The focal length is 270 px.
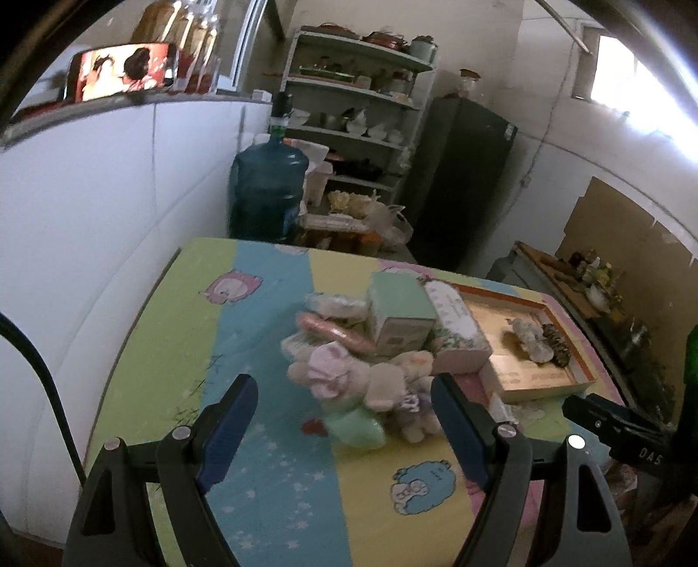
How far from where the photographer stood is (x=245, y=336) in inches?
11.86

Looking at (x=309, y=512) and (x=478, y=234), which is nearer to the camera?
(x=309, y=512)

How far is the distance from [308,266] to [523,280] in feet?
4.058

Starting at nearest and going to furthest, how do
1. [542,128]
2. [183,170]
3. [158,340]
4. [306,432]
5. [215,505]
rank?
[215,505] < [306,432] < [158,340] < [183,170] < [542,128]

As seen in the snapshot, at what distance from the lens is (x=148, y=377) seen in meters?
0.223

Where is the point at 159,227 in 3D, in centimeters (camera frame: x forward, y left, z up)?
(33.7, 29.8, 12.3)

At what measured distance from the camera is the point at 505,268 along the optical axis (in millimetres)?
1412

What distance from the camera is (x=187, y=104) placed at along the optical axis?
299 millimetres

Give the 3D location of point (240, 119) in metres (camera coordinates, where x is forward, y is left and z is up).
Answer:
(0.695, 0.360, 0.628)

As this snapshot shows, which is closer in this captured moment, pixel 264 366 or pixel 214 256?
pixel 264 366

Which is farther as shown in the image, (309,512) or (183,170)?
(183,170)

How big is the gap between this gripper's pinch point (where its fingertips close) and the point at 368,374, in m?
0.102

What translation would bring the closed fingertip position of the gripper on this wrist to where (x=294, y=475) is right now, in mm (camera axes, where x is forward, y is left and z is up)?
(67, 45, -114)

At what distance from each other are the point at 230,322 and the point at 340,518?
253mm

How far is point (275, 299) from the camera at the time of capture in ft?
1.188

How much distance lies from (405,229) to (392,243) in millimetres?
93

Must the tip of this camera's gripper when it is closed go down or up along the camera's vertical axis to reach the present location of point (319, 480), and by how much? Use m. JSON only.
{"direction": "down", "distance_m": 0.120}

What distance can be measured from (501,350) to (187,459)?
44.4 cm

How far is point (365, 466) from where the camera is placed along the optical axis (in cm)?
21.7

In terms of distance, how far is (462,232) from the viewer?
2.018m

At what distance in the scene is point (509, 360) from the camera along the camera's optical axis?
0.369 meters

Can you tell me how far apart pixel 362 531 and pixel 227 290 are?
336mm

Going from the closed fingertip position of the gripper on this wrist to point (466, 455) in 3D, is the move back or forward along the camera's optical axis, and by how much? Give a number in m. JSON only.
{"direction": "back", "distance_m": 0.056}

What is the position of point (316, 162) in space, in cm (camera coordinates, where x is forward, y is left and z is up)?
(117.4, 14.8, 70.1)

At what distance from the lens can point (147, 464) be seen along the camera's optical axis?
0.055 metres

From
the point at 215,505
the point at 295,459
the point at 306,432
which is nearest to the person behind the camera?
the point at 215,505

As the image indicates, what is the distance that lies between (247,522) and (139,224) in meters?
0.367
